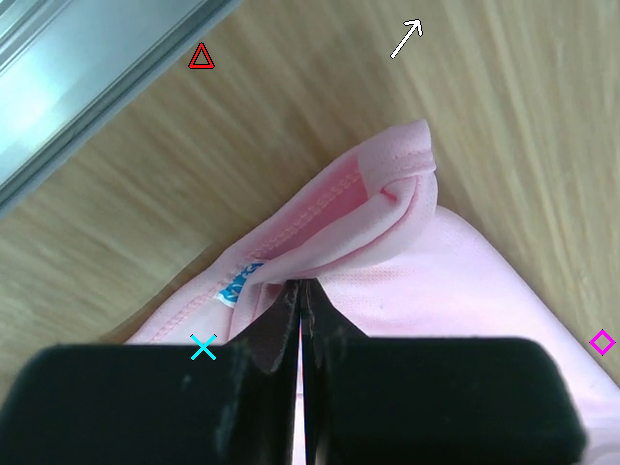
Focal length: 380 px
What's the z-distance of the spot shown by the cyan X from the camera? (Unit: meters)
0.034 metres
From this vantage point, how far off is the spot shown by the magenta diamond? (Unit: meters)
0.265 metres
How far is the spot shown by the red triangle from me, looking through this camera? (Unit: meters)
0.100 metres
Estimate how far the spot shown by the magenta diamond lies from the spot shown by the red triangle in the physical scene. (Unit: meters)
0.312 metres
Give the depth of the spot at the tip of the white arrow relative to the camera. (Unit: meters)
0.110 metres
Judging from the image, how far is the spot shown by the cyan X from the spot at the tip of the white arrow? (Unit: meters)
0.113 metres
